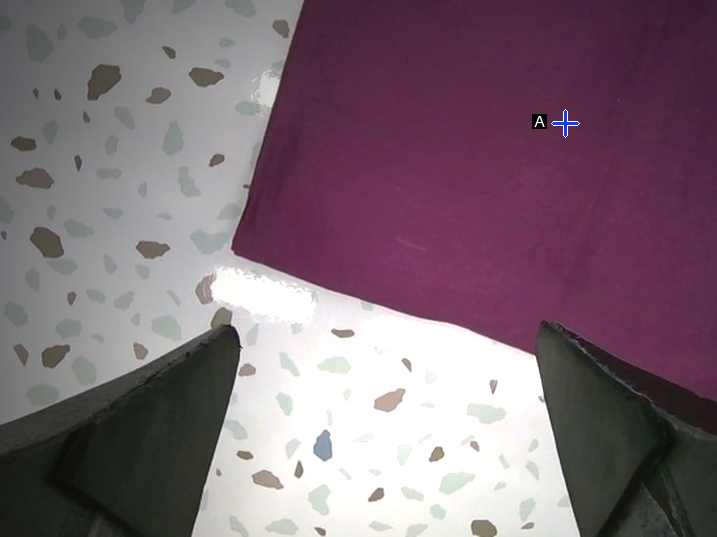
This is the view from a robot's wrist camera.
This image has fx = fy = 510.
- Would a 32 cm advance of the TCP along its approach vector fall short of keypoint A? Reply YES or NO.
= NO.
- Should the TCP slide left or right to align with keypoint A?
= right
